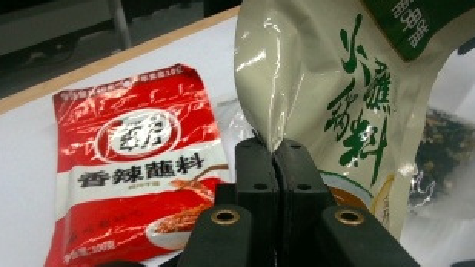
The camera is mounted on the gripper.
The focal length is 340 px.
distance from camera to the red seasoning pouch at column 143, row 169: 30.7 centimetres
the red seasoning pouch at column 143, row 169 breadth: 15.3 centimetres
